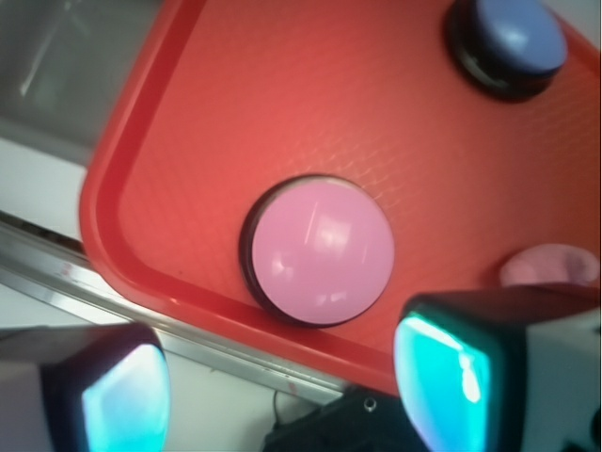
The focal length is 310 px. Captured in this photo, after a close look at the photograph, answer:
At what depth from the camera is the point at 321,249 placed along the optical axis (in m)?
0.151

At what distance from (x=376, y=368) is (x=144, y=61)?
220mm

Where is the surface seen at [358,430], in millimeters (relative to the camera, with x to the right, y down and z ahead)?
(39, 107, 160)

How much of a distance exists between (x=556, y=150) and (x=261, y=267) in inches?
8.75

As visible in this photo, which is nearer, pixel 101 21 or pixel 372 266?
pixel 372 266

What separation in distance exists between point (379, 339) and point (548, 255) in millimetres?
113

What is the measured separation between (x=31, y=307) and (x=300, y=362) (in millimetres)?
164

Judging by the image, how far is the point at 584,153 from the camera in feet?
0.669

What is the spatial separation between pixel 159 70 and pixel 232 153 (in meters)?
0.067

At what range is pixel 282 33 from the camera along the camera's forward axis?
195 millimetres

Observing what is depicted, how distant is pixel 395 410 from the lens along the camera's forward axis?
0.163 metres

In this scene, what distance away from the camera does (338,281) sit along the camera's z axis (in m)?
0.151

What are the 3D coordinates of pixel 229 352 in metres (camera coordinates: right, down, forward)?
(-0.032, 0.068, 0.171)

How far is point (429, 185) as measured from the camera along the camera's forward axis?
193 mm

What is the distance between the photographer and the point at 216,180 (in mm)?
185

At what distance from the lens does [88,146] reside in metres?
0.185

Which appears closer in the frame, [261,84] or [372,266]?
[372,266]

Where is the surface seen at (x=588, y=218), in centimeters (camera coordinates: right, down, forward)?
(21.6, -0.8, 20.0)

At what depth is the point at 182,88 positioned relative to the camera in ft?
0.619

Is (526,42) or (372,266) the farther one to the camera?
(526,42)

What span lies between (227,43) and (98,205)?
0.417ft
